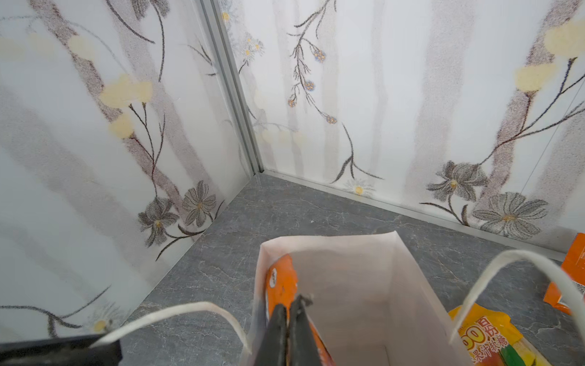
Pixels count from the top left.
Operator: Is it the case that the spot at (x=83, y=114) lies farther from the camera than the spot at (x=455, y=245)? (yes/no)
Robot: no
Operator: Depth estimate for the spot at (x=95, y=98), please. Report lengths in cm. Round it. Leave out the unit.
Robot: 37
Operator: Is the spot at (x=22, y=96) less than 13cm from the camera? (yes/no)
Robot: no
